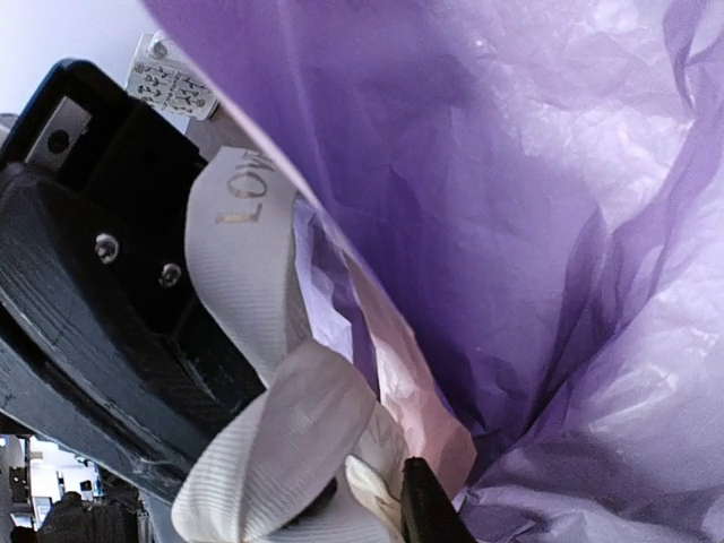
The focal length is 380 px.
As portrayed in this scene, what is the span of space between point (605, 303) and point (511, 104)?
46mm

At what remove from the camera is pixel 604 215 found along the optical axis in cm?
6.8

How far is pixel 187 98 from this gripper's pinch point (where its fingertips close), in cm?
44.5

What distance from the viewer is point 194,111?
16.05 inches

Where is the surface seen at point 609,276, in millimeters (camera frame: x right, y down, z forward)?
(50, 2, 69)

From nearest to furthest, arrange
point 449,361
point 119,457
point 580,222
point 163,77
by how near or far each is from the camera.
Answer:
point 119,457 → point 580,222 → point 449,361 → point 163,77

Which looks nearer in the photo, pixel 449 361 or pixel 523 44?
pixel 523 44

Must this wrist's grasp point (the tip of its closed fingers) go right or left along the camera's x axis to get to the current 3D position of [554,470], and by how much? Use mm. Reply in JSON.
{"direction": "right", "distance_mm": 35}

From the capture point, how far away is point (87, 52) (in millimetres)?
415

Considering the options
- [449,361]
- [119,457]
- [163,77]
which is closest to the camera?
[119,457]

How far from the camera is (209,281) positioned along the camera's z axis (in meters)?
0.076

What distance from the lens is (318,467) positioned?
54 mm

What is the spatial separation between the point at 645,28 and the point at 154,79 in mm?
450

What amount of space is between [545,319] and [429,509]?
0.153ft

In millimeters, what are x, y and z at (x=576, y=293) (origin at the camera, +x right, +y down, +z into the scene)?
(45, 5, 74)

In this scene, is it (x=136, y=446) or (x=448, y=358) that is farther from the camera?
(x=448, y=358)

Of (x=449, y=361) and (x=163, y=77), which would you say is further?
(x=163, y=77)

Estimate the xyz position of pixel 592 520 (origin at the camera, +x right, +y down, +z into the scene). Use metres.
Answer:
(0.050, 0.056, 0.062)

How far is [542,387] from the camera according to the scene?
79mm

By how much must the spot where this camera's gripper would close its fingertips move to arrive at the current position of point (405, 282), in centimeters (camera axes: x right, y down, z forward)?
(0.8, -5.1, 0.3)

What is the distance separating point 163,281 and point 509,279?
7.9 centimetres

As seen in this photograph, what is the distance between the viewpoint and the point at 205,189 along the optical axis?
8.1 cm

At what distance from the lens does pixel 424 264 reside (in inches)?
3.55

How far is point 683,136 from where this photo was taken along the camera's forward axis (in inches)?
1.97

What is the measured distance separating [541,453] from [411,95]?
0.079 metres

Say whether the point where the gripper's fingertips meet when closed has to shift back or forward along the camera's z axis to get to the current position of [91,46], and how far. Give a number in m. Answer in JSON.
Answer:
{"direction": "forward", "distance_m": 0.321}

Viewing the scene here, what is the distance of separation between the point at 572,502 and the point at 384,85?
3.87 inches
